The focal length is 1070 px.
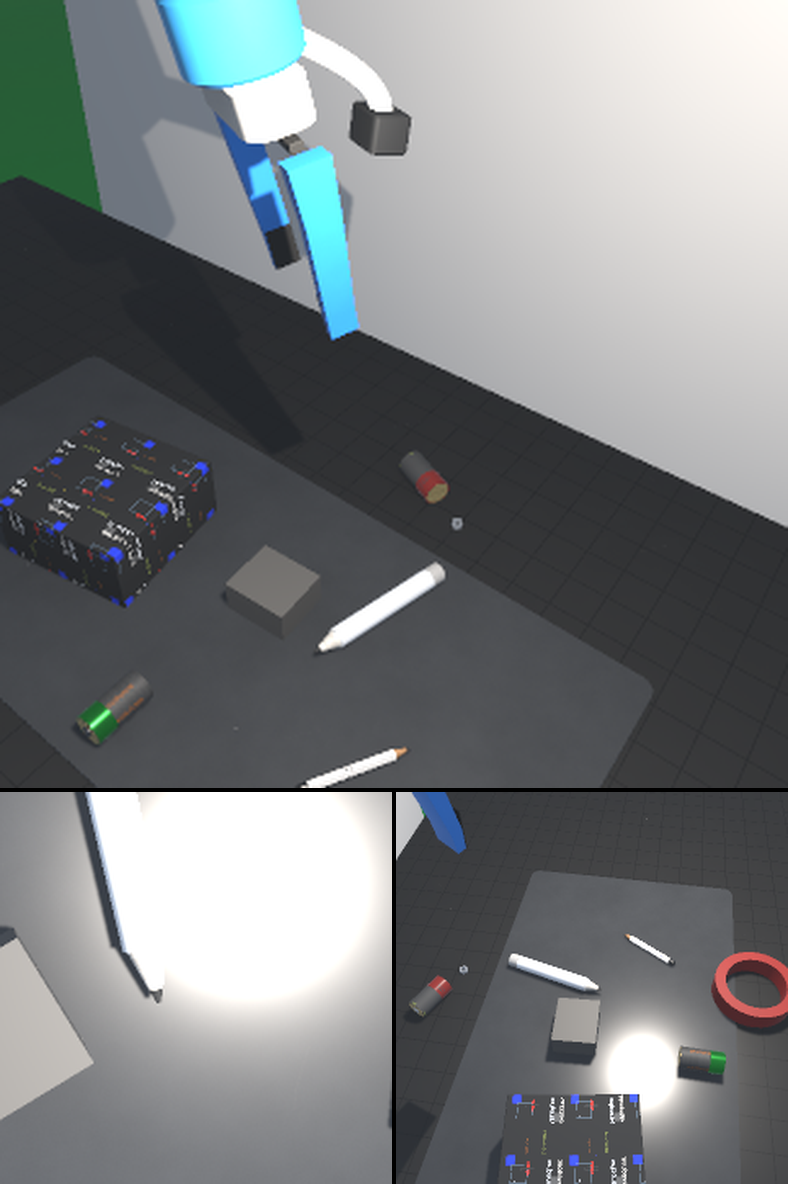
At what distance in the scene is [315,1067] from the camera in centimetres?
41.9

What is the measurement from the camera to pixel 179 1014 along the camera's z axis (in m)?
0.404

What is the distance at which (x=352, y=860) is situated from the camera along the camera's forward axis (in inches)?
16.03

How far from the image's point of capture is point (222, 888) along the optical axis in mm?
399

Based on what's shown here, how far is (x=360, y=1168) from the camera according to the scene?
430mm

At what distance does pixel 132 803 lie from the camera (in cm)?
37.2
